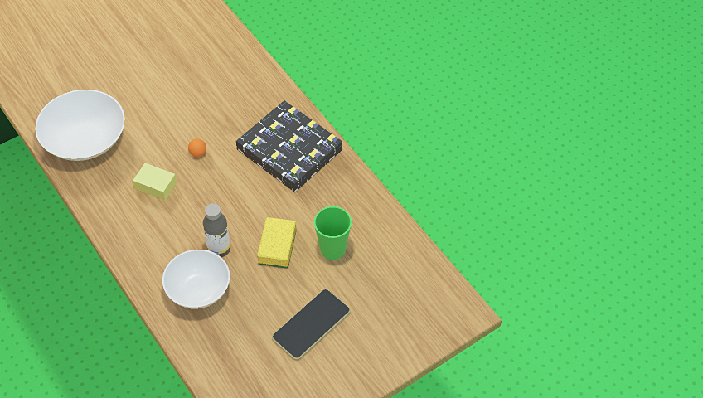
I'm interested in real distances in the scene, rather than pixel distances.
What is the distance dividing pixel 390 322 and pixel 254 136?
0.52 metres

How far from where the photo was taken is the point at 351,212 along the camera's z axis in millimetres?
2329

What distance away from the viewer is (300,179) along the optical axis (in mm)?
2340

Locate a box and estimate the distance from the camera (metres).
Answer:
[289, 146], 2.386 metres

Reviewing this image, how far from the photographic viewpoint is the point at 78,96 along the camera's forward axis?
2447 mm

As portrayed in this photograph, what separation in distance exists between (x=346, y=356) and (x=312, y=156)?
46.4 cm

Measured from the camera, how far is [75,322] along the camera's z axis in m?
3.09

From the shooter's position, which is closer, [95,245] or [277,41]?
[95,245]

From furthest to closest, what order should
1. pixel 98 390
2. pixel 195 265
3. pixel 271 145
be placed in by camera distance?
1. pixel 98 390
2. pixel 271 145
3. pixel 195 265

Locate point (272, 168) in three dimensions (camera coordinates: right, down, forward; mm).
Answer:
(-168, -64, 2356)

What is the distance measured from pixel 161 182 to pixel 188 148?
105mm

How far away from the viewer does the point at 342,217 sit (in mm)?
2227

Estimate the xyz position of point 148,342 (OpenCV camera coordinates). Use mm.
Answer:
(-560, 395, 3059)

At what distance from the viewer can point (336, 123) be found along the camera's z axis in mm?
3502

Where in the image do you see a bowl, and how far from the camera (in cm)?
[196,279], 222.9 cm

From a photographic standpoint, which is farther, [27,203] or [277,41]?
[277,41]

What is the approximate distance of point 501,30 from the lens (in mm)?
3737

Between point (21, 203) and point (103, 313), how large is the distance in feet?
1.55

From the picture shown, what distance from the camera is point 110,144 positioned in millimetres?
2356
